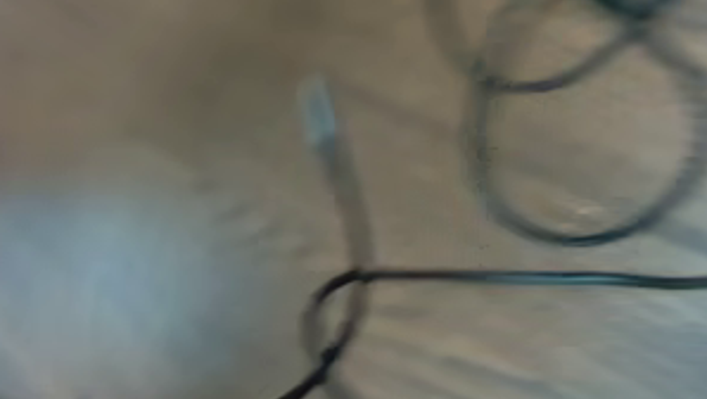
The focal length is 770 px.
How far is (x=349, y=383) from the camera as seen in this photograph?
412mm

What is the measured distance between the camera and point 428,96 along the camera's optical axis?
39.4 cm

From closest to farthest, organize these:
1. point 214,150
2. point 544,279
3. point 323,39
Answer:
point 544,279 < point 323,39 < point 214,150

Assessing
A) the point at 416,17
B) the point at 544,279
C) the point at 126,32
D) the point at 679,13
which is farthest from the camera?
the point at 126,32

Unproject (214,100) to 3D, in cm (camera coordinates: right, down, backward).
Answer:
(-8.6, -6.2, -49.7)

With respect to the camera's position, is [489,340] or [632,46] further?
[489,340]

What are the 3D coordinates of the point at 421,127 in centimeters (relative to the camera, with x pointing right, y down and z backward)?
(3.5, -3.7, -39.4)

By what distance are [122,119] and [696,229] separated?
40.0 centimetres

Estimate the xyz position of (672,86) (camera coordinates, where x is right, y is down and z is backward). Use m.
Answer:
(0.134, -0.047, -0.316)

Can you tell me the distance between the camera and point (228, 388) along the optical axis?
1.543ft

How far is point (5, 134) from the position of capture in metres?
0.662

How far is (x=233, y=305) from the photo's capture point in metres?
0.472

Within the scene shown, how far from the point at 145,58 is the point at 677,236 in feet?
1.245

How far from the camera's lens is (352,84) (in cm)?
42.5

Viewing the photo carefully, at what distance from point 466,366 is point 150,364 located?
245 millimetres

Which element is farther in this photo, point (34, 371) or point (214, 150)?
point (34, 371)

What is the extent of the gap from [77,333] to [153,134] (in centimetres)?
16.4

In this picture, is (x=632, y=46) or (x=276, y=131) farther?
(x=276, y=131)

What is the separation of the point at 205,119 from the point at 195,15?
0.230 feet

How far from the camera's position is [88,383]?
22.13 inches

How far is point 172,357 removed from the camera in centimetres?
50.6

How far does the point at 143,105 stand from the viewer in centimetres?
54.3

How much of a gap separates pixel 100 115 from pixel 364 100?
0.804ft
